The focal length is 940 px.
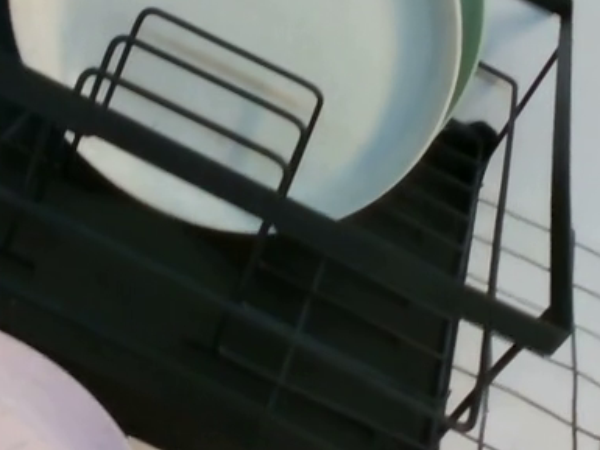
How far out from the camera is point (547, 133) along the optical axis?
0.555 meters

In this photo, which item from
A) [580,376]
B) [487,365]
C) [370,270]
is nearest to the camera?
[370,270]

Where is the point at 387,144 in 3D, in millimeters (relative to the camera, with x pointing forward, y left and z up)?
(393, -36, 34)

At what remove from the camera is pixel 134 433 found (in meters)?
0.350

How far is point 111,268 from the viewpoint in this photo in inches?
15.00

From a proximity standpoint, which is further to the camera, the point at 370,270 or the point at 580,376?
the point at 580,376

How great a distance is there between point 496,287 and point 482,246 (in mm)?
27

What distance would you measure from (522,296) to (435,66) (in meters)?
0.187

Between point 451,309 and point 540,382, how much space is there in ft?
0.687

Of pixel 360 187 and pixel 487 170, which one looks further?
pixel 487 170

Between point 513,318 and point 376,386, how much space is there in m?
0.095

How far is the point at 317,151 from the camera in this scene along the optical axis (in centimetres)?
40.5

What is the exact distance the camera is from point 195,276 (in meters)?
0.398

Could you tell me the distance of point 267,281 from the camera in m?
0.414

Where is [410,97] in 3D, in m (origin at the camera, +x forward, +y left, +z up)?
(0.387, -0.045, 0.052)

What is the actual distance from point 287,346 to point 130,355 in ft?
0.225

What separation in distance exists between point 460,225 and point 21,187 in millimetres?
227

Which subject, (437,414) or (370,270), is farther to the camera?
(437,414)

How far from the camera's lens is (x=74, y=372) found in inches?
13.70

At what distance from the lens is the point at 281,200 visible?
0.281 meters

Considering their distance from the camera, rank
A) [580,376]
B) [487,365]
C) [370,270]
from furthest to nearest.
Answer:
1. [580,376]
2. [487,365]
3. [370,270]

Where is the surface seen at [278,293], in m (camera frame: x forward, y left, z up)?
(0.410, 0.010, -0.030)

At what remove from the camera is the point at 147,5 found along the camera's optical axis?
1.274ft
